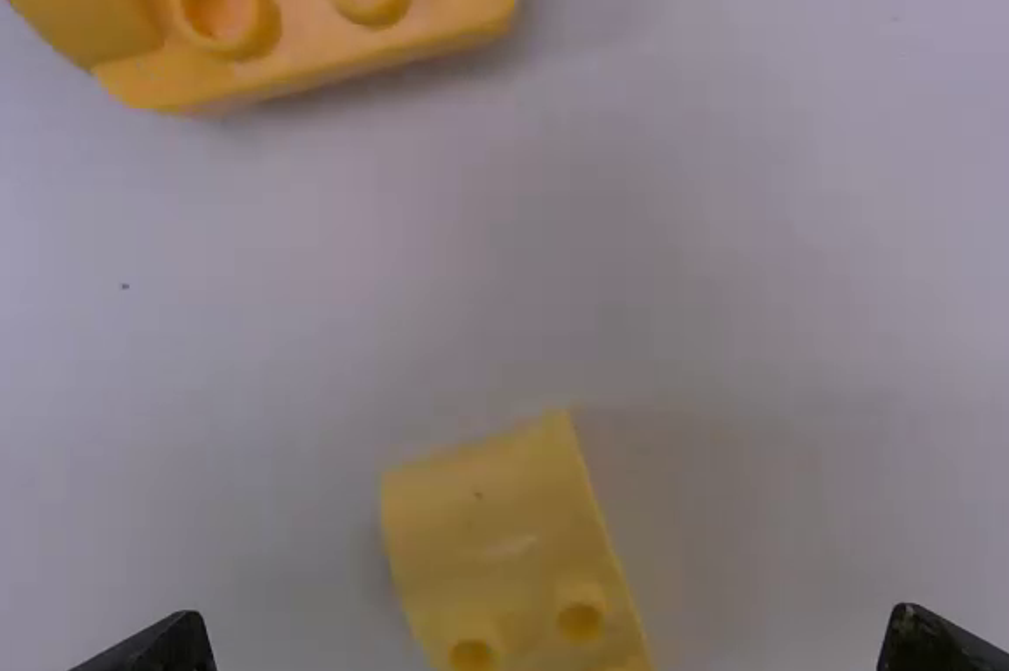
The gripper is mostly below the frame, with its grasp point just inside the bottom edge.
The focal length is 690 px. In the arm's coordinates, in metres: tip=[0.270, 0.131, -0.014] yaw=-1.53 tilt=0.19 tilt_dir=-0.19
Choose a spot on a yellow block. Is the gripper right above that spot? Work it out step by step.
Yellow block: at (525, 598)
Where the gripper would land: (548, 638)
Error right in the image: about -0.004 m
Error up in the image: about 0.006 m
Image right, in the arm's axes = (cos(yaw), sin(yaw)) = (cos(-1.53), sin(-1.53)) = (0.041, -0.999)
Image up, in the arm's axes = (-sin(yaw), cos(yaw)) = (0.999, 0.041)
Move = error right * image right + error up * image up = -0.004 * (0.041, -0.999) + 0.006 * (0.999, 0.041) = (0.006, 0.004) m
Target = tip + move = (0.270, 0.131) + (0.006, 0.004) = (0.276, 0.135) m
Length of the move = sqrt(0.006^2 + 0.004^2) = 0.007 m
Lined up (within 0.02 m)? 0.007 < 0.02, so yes
